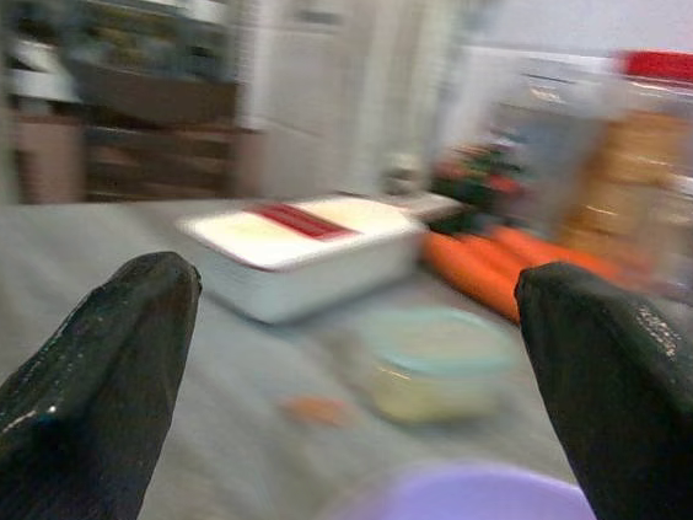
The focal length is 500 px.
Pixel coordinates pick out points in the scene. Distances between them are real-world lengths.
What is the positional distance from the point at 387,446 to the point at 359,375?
6.2 cm

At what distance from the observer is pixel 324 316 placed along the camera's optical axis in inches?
14.86

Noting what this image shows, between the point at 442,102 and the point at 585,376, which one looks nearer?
the point at 585,376

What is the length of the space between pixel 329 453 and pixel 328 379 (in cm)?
6.2

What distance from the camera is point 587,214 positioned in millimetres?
533

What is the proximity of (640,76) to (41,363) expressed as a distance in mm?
603

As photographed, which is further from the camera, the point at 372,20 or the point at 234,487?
the point at 372,20

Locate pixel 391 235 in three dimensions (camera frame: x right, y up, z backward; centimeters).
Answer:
(3.9, 2.2, -43.9)

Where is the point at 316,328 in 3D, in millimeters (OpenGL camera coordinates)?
(-22, -49, -358)

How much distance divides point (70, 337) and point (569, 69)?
67.6cm

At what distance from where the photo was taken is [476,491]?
0.162 m

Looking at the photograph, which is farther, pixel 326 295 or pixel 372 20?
pixel 372 20

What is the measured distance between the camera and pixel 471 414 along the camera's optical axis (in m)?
0.293

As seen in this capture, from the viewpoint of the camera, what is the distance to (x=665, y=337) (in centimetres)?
6.7

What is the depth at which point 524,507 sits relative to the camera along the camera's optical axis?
160mm

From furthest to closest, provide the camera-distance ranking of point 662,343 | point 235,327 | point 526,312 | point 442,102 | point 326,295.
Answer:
1. point 442,102
2. point 326,295
3. point 235,327
4. point 526,312
5. point 662,343

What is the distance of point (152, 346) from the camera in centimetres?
7.4

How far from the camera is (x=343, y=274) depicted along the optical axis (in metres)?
0.409

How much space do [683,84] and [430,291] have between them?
335 mm

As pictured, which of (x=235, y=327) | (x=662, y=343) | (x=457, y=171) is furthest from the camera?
(x=457, y=171)

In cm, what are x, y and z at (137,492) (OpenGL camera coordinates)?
(-3.2, -3.5, -7.4)

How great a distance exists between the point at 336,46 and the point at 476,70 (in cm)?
28.2

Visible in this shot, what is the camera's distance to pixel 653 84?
1.674 feet
